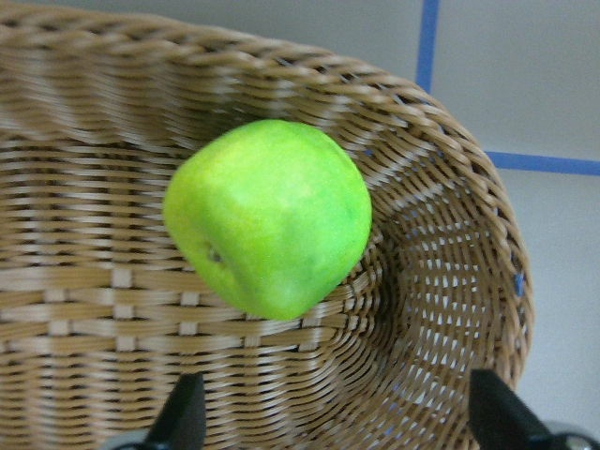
**distance from camera to the basket located at (113, 56)?**
about 16.0 cm

**what depth is pixel (164, 414) at**
about 11.9 cm

**Estimate depth: pixel (271, 68).**
about 16.8 cm

